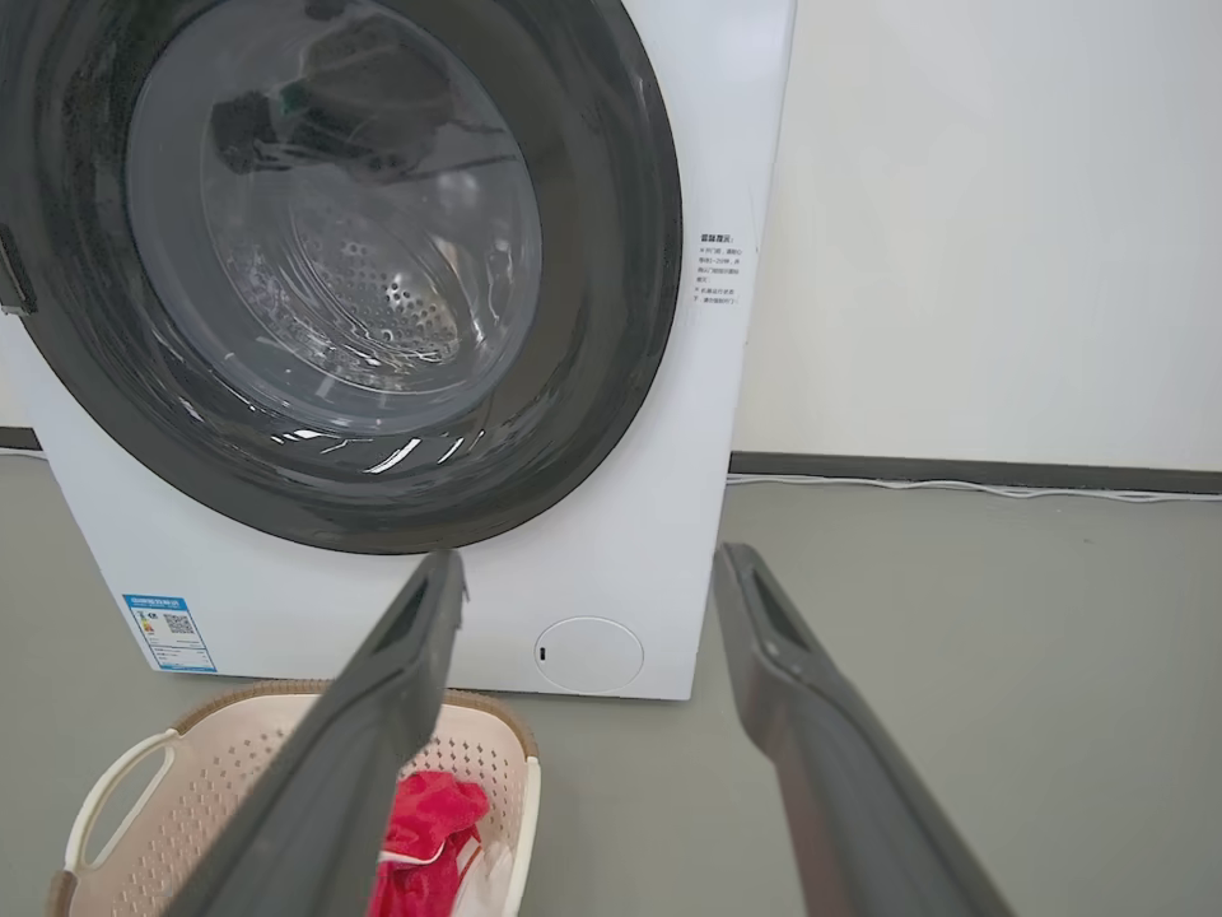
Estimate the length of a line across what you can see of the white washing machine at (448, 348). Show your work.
Real size ≈ 60.8 cm
Edges: (0, 348), (742, 348)
Apparent size = 742 − 0 = 742 px
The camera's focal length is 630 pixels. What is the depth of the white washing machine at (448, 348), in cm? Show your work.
Distance = focal length × real size / apparent size = 630 × 60.8 / 742 = 51.6 cm
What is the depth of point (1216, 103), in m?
0.79
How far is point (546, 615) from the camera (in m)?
0.63
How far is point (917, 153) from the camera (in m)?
0.85
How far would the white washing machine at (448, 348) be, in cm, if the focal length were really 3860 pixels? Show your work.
Distance = focal length × real size / apparent size = 3860 × 60.8 / 742 = 316.3 cm
